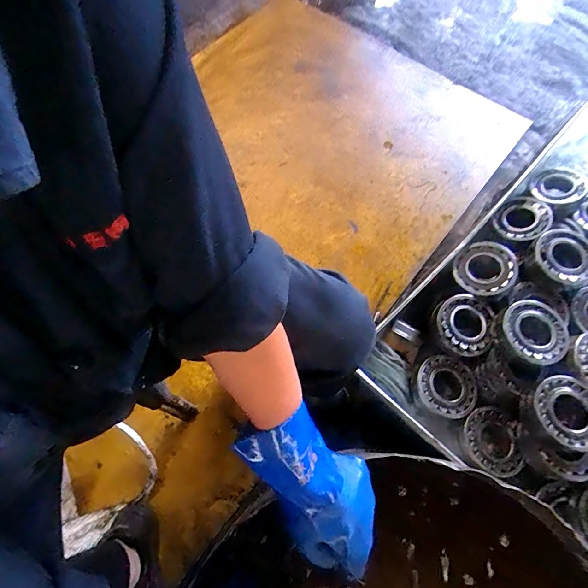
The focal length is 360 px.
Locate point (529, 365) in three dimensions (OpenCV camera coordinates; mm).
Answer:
(402, 122, 619)

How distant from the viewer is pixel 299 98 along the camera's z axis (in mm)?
1182

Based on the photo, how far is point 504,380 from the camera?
0.64 meters

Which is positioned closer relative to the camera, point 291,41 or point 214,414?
point 214,414

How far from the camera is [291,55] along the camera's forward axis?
1.38 metres

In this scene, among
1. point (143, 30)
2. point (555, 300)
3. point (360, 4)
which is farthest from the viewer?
point (360, 4)

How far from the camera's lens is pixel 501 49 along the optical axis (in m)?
1.28

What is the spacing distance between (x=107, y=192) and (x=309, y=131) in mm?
1099

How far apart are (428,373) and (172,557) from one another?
1.938ft

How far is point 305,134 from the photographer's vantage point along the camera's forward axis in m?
1.17

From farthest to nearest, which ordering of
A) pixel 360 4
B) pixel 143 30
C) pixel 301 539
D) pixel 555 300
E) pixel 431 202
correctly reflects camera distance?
pixel 360 4
pixel 431 202
pixel 555 300
pixel 301 539
pixel 143 30

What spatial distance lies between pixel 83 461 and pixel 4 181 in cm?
79.6

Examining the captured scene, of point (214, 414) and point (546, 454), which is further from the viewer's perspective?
point (214, 414)

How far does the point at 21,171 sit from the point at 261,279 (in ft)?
0.51

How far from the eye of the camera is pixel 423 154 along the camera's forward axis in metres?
1.11

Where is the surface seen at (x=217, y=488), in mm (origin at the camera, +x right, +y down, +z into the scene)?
(-157, 400, 745)

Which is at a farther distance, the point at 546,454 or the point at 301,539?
the point at 546,454

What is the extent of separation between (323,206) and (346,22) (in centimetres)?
94.1

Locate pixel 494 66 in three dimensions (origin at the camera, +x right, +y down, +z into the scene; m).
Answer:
(0.693, -0.788, 1.253)

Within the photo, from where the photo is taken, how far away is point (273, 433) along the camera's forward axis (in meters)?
0.35

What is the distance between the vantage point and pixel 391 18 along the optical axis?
1.43 meters

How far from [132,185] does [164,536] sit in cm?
74.8

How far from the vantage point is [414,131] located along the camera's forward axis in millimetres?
1109
